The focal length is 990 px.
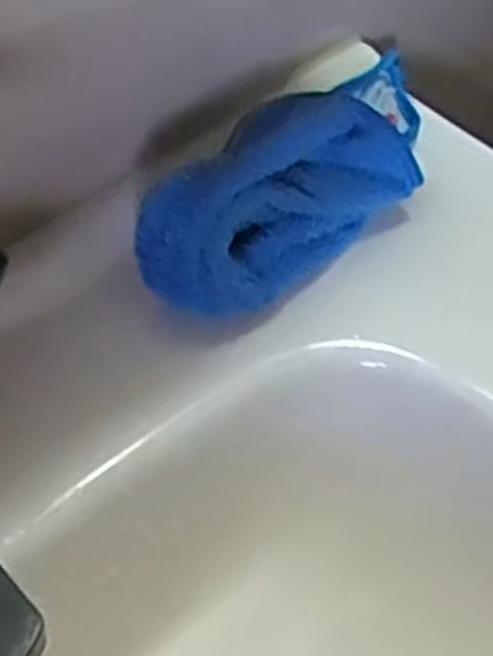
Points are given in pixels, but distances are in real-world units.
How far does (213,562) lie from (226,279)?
5.83 inches

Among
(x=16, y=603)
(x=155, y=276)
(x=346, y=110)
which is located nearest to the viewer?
(x=16, y=603)

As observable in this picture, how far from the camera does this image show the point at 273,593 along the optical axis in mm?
501

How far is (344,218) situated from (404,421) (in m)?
0.11

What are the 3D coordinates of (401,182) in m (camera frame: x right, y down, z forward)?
(0.081, -0.076, 0.512)

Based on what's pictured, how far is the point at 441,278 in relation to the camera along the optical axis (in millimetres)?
548

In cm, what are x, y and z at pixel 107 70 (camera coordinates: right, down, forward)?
(-11.1, -20.8, 79.4)

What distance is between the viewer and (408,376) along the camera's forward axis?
1.584ft

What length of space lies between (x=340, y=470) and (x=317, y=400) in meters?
0.04

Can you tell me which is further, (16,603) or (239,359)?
(239,359)

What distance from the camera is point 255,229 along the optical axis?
0.48 meters

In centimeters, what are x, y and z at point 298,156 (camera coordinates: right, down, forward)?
(2.7, -8.8, 50.3)

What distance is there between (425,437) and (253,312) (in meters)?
0.10

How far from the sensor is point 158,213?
17.96 inches

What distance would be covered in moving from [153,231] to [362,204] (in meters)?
0.12

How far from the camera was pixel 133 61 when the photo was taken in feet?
2.57

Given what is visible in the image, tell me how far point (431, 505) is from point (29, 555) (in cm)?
19.2

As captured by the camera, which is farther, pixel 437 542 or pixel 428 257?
pixel 428 257

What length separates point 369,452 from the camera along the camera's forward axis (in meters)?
0.48

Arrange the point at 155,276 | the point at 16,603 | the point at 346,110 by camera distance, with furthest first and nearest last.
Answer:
the point at 346,110, the point at 155,276, the point at 16,603

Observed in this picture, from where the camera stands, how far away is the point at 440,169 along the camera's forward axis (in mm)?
542

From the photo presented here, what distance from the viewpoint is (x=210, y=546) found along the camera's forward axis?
1.644ft

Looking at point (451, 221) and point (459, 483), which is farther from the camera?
point (451, 221)
